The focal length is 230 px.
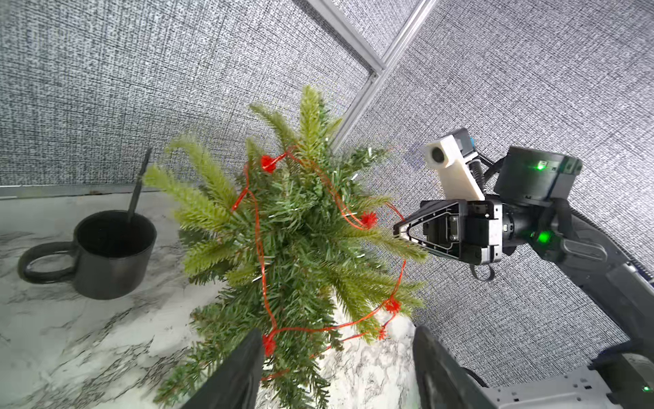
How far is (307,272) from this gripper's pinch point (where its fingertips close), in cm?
12.0

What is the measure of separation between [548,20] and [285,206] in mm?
790

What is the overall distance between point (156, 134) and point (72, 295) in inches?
11.52

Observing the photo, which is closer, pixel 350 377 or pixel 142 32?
pixel 142 32

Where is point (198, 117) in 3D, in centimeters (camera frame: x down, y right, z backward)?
(-18.5, -29.3, -49.5)

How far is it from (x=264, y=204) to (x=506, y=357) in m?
0.843

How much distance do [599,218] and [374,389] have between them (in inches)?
25.57

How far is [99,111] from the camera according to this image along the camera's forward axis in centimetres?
37.9

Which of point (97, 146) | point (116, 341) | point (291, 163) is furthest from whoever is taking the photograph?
point (97, 146)

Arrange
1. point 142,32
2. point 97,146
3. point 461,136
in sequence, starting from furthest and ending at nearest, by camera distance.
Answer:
1. point 97,146
2. point 142,32
3. point 461,136

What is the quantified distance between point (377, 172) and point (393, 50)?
0.362m

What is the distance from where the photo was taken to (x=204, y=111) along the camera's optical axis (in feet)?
1.620

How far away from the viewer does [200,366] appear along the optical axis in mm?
193

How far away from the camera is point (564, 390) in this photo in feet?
1.165

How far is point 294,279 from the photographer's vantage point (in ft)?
0.765

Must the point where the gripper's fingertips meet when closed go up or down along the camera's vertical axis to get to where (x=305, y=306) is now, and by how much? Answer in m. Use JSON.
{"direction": "down", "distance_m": 0.046}

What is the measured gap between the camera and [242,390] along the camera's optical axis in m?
0.079

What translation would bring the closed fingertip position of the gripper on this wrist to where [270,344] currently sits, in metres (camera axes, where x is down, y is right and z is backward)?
(0.074, -0.062, -0.128)

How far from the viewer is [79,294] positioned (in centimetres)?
31.5

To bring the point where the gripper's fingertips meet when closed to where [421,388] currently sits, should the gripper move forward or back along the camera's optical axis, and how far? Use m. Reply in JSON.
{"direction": "back", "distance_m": 0.029}

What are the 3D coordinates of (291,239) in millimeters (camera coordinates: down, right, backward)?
(29, -41, -226)

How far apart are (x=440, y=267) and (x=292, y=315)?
0.641 m

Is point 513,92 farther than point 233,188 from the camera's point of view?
Yes

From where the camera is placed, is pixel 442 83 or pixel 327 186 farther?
pixel 442 83

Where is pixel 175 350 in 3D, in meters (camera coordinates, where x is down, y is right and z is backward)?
(0.196, -0.235, -0.337)

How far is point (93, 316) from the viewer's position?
0.309m

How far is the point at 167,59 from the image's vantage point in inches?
15.33
